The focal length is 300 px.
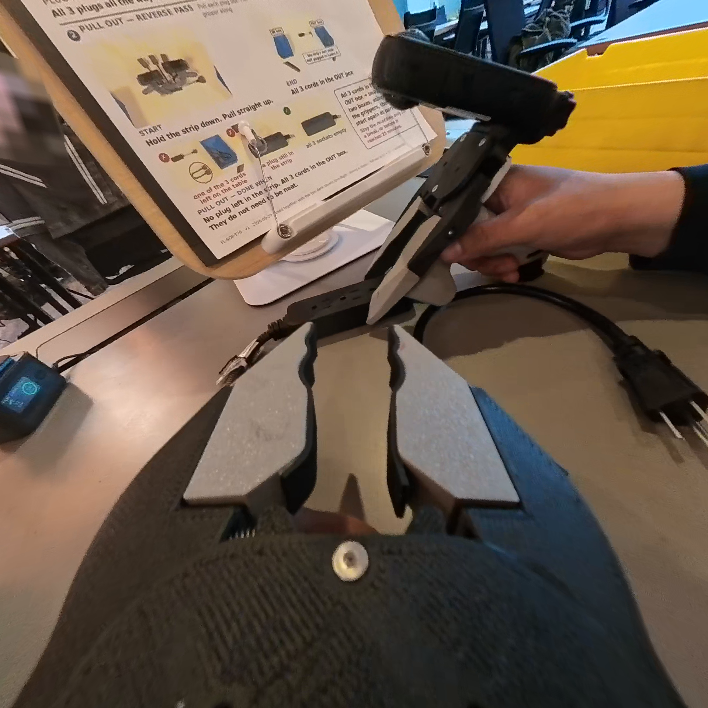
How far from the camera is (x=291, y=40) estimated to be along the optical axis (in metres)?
0.262

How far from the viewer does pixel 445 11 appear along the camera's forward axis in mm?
4289

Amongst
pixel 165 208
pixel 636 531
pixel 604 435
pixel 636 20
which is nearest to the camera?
pixel 636 531

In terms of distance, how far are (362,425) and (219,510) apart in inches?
6.03

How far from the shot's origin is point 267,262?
25.8cm

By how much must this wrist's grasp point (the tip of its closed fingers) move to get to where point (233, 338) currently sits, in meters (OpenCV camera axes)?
(-0.129, -0.002, 0.166)

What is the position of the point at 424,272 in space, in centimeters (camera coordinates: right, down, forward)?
(5.4, -6.2, 22.7)

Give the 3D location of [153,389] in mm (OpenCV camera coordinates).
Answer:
(-195, 35, 289)

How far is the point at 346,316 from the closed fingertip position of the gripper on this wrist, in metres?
0.119

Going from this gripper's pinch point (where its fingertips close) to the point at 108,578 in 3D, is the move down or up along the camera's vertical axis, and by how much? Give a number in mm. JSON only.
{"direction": "down", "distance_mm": 53}

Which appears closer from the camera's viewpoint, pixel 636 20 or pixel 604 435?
pixel 604 435

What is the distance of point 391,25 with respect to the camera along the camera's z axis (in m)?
0.315

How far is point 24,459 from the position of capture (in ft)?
0.865

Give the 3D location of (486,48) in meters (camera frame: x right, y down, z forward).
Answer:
(1.533, -3.523, 3.425)

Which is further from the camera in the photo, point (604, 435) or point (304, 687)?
point (604, 435)

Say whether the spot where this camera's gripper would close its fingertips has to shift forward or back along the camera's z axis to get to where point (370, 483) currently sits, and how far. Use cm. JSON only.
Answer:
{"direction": "forward", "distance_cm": 2.8}

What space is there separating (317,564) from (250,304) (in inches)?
13.23

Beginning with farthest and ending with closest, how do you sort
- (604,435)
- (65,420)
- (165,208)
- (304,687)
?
(65,420) → (165,208) → (604,435) → (304,687)

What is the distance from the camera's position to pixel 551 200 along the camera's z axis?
0.665 feet

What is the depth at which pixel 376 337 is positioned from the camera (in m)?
0.267

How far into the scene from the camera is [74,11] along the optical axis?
19.4 cm

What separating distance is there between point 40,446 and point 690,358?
0.513 meters

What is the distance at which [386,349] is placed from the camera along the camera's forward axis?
255mm

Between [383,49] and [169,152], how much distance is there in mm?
164

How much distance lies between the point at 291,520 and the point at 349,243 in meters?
0.387

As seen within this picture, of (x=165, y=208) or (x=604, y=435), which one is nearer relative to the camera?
(x=604, y=435)
